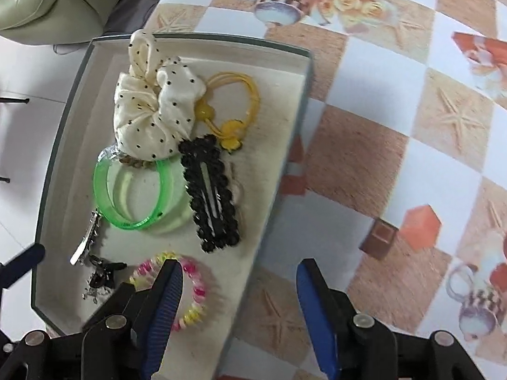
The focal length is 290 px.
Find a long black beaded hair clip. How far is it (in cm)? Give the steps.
Pixel: (213, 207)
Edges: (195, 138), (223, 247)
Apparent span = sqrt((223 - 195)^2 + (247 - 138)^2) = 113 px
True span ≈ 7.7 cm
Depth = focal length * true span / apparent span = 290 * 7.7 / 113 = 19.8 cm
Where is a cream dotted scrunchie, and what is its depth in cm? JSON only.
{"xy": [164, 98], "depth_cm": 17.9}
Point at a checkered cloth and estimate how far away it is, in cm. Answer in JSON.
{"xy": [404, 132], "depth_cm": 17.4}
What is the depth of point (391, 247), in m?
0.175
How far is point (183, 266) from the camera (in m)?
0.207
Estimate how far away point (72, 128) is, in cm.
24.0
